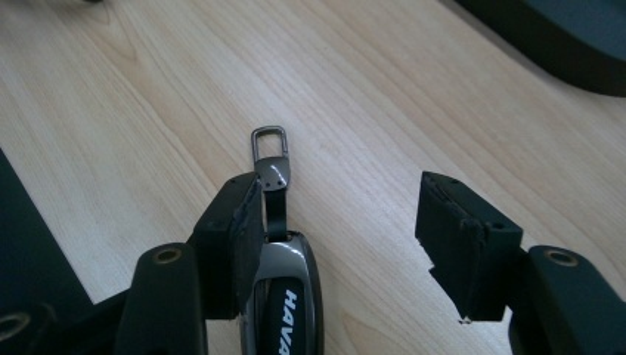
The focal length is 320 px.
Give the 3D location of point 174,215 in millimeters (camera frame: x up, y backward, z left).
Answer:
(-22, -187, 80)

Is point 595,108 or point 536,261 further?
point 595,108

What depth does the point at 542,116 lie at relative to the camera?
0.672 ft

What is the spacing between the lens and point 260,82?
213mm

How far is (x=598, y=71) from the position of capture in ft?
0.639

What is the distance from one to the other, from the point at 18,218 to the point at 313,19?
22.4 centimetres

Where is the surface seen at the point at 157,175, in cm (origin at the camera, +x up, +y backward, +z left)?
(0.1, -19.4, 9.4)

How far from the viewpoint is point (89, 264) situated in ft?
0.589

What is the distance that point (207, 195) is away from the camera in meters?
0.191

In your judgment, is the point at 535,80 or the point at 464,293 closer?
the point at 464,293

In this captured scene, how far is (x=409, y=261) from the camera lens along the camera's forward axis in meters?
0.179

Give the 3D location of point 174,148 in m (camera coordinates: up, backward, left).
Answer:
(0.018, -0.199, 0.086)

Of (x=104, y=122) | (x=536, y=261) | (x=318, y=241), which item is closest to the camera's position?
(x=536, y=261)

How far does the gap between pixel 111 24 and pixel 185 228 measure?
0.528 feet

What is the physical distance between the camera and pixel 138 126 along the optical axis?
0.669ft

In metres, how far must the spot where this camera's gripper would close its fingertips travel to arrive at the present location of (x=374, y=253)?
0.082

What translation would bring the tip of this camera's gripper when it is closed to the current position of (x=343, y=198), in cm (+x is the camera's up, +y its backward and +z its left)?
(-0.6, -7.8, -0.9)

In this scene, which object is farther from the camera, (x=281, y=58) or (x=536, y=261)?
(x=281, y=58)

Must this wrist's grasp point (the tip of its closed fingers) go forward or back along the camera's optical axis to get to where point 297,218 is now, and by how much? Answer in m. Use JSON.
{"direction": "forward", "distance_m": 0.074}

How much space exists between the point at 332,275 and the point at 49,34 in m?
0.255

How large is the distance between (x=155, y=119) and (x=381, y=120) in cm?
14.5

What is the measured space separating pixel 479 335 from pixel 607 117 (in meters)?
0.162

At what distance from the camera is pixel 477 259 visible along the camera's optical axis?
71mm

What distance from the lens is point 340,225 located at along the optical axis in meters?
0.186

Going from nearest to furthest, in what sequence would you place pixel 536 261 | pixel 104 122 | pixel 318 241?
pixel 536 261
pixel 318 241
pixel 104 122

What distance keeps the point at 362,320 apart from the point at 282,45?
0.595ft

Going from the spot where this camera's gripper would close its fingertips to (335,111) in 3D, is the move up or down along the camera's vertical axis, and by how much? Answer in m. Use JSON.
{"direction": "up", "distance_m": 0.049}
